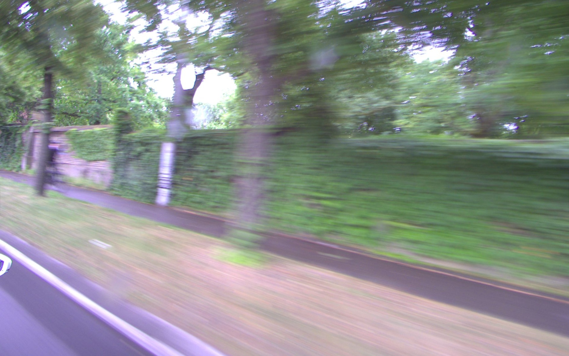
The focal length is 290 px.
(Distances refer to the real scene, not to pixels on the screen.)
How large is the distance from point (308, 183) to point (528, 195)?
423 centimetres

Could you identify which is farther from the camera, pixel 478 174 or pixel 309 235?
pixel 309 235

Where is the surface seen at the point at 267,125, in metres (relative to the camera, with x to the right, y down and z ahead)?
(-0.26, -0.83, 4.19)

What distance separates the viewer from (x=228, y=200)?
864 cm

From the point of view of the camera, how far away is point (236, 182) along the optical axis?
28.7ft

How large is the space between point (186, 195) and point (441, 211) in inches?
280

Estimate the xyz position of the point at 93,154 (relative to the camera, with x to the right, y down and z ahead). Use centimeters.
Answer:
(-844, -132, 1283)

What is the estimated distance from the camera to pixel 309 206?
716cm

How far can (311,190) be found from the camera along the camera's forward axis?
23.4 ft

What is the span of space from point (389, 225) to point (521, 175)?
2521 millimetres

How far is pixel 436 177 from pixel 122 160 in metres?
10.6

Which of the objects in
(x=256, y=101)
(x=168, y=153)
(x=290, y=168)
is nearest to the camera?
(x=256, y=101)

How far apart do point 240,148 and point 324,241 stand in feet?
12.0

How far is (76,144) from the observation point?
13.4m

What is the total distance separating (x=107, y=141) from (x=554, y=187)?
13.9 meters

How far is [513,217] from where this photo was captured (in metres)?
5.32

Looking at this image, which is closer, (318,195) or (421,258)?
(421,258)

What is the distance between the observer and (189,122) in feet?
40.5

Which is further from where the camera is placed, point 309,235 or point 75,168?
point 75,168

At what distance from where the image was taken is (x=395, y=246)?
21.1ft

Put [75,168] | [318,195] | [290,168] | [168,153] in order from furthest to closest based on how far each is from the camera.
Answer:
[75,168], [168,153], [290,168], [318,195]

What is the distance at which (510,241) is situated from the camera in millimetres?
5315

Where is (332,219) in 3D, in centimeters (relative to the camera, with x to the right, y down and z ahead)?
(111, 77, 702)
